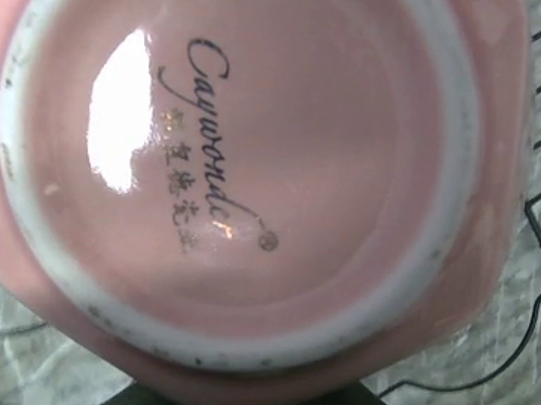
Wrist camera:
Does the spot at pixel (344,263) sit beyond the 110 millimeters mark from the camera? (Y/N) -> N.
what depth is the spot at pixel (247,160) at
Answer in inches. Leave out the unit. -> 2.9
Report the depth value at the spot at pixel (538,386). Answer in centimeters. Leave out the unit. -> 24.7
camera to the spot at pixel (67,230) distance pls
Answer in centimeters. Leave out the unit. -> 7.4
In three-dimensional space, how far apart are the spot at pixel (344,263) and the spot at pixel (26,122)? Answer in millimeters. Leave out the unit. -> 43
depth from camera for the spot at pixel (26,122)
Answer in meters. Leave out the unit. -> 0.074
